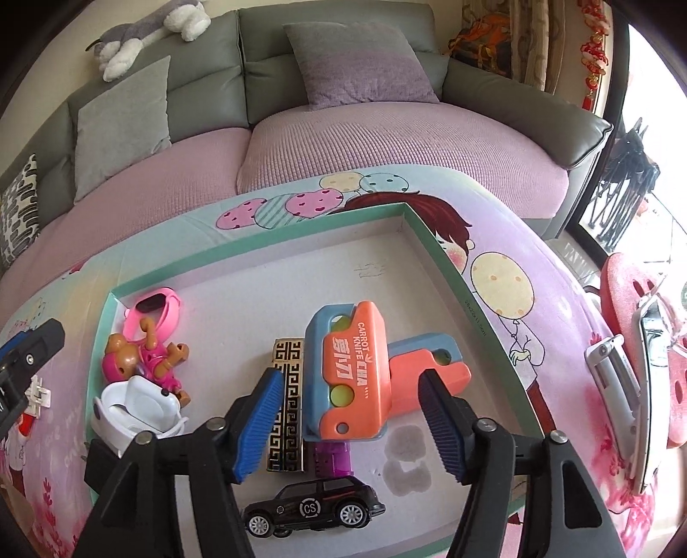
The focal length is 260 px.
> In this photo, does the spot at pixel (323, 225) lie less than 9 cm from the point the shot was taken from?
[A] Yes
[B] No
[B] No
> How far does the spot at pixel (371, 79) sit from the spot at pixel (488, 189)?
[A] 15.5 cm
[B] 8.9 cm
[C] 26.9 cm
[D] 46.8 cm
[D] 46.8 cm
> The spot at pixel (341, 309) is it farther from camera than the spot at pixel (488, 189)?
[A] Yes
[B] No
[B] No
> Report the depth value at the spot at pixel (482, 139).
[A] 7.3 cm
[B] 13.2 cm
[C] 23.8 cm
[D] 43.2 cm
[D] 43.2 cm
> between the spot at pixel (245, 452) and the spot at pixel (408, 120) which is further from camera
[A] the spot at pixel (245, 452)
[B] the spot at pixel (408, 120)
[B] the spot at pixel (408, 120)
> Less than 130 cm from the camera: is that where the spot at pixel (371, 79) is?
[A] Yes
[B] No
[A] Yes
